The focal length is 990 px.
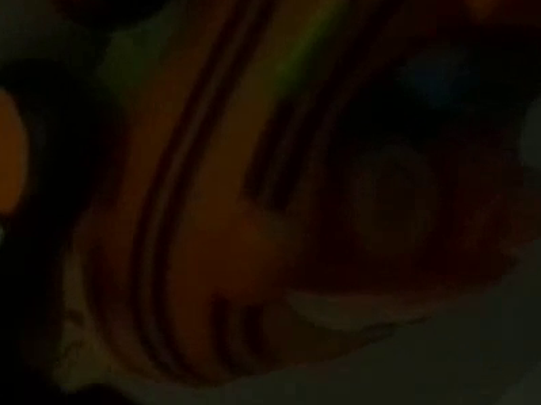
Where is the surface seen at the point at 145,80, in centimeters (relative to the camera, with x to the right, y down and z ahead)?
(-1.8, -1.8, 14.2)

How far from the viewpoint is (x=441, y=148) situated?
150 mm

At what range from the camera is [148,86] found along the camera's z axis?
141 millimetres

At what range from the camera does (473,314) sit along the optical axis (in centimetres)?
39.1

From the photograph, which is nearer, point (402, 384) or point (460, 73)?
point (460, 73)

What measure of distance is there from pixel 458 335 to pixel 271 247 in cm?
27.7

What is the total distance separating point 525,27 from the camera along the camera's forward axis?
0.14m

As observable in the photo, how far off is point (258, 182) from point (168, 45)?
0.93 inches

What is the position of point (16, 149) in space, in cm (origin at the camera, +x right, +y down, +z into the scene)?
(-3.9, -0.8, 14.9)

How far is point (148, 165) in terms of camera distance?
14.1 centimetres

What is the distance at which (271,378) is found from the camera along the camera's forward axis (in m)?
0.33

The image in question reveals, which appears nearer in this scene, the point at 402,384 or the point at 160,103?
the point at 160,103

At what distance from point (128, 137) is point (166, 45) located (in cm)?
1.5

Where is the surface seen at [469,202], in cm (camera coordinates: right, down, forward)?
(2.9, 0.0, 15.5)

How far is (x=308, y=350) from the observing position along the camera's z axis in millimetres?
160

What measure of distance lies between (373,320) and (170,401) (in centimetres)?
15.1

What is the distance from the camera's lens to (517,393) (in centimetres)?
50.2

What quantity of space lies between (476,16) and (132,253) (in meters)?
0.06

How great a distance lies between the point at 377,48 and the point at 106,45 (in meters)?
0.06

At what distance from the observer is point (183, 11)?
0.444 ft
